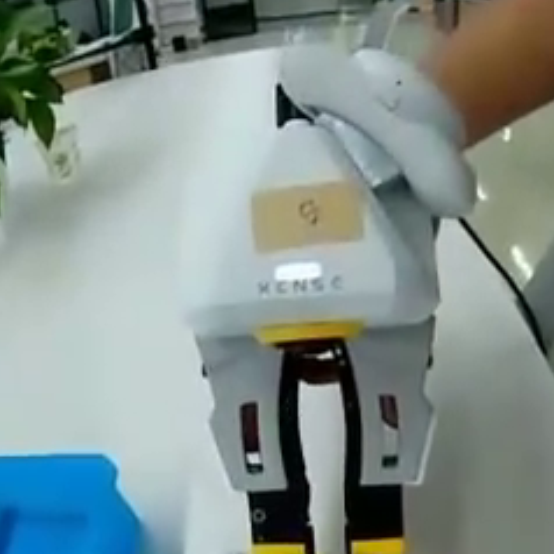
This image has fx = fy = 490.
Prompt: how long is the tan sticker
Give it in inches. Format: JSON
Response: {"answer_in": 1.0}

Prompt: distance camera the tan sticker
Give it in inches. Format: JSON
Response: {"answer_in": 4.3}

